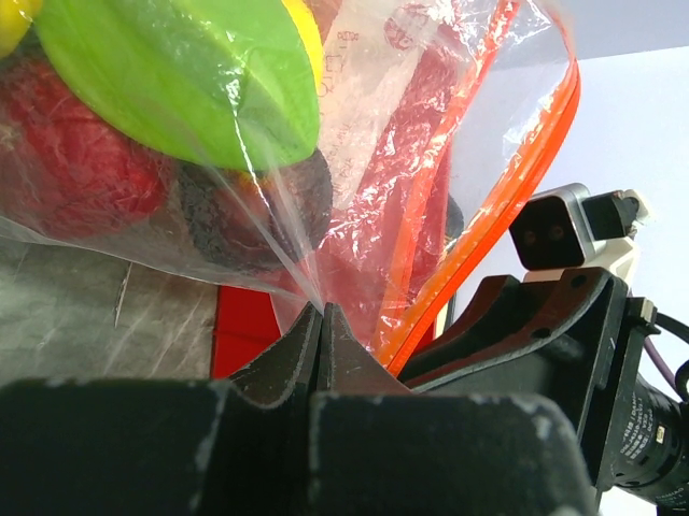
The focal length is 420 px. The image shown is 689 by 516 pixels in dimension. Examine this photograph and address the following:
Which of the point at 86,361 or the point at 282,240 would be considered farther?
the point at 86,361

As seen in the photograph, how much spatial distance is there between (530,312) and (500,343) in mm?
48

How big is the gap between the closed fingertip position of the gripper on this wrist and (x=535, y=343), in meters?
0.083

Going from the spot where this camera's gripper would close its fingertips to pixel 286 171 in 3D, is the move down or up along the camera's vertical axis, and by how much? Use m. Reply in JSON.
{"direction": "up", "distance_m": 0.046}

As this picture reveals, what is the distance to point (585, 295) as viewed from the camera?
17.3 centimetres

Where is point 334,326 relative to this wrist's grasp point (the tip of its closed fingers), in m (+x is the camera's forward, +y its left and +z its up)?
(-0.034, -0.004, 0.000)

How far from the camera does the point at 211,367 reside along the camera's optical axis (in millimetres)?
283

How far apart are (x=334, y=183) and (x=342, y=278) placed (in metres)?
0.033

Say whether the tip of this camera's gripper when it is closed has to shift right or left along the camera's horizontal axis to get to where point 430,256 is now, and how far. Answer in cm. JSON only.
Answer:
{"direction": "right", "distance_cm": 3.7}

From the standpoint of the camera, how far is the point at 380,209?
147 mm

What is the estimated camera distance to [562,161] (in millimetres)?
757

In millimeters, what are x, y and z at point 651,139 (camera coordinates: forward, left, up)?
(699, -518, 204)

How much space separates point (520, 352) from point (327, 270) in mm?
83

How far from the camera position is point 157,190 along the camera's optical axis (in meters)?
0.138

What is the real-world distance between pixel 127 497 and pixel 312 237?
0.112 metres

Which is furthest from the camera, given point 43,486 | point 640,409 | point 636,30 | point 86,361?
point 636,30

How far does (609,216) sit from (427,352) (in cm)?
12.0

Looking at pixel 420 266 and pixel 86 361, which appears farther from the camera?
pixel 86 361

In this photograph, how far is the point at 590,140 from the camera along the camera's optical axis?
0.742 metres

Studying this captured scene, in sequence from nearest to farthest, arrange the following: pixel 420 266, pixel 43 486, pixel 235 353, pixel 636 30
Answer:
pixel 43 486, pixel 420 266, pixel 235 353, pixel 636 30

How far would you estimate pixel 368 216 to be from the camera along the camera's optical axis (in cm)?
14.6

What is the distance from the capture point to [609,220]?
214 millimetres

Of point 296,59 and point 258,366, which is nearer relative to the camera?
point 258,366

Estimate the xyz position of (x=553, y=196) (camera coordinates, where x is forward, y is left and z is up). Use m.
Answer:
(0.222, -0.112, 0.034)

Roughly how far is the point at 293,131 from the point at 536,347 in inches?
4.82

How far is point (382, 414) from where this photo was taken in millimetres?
32

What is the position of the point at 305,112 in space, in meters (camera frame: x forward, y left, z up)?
(0.130, 0.012, 0.046)
